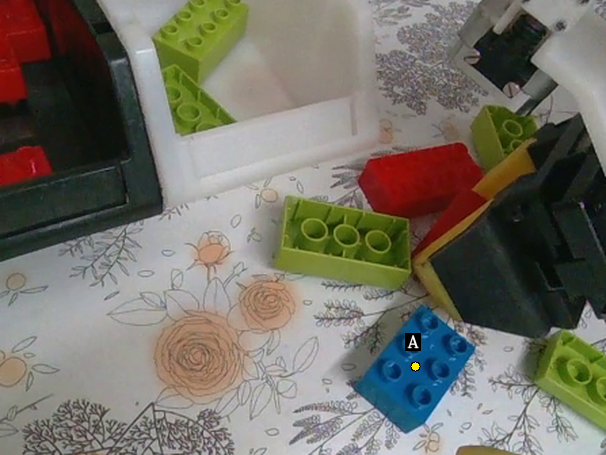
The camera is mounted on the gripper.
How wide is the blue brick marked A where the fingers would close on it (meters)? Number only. 0.032
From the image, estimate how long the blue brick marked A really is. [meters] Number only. 0.051
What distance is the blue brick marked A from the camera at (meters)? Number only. 0.231
